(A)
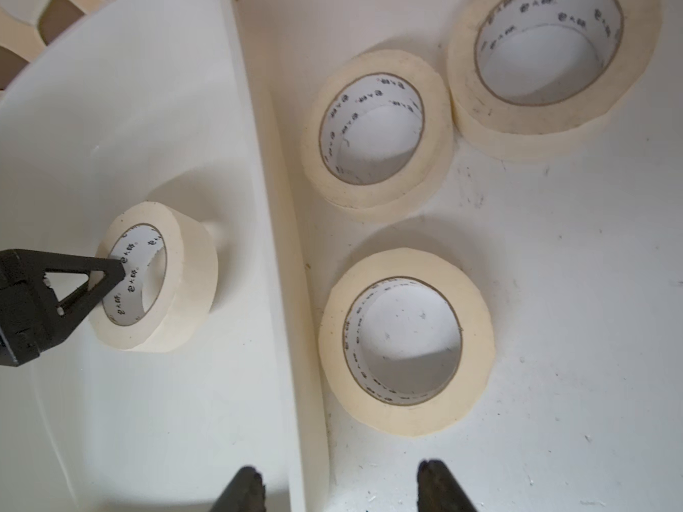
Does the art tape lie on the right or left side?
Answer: Right
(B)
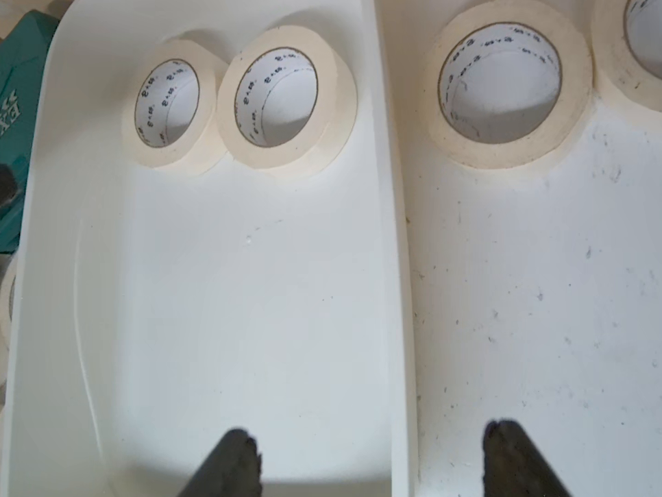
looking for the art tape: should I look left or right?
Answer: Right
